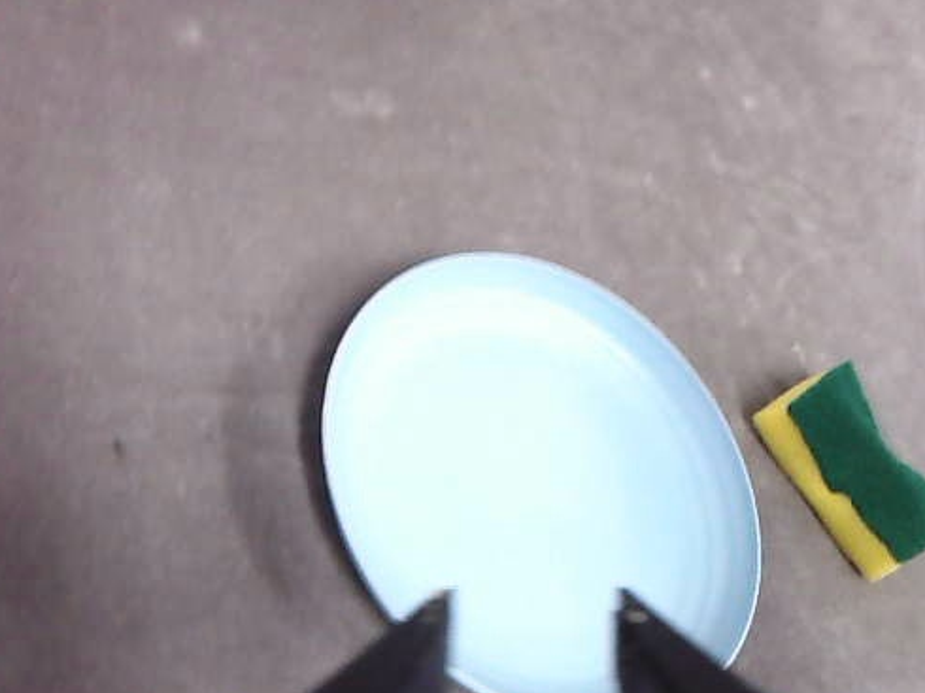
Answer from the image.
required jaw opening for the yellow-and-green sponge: 4.8 cm
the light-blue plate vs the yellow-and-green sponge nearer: The light-blue plate
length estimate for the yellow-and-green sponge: 10.3 cm
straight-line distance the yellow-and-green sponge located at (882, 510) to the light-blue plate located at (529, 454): 19.7 cm
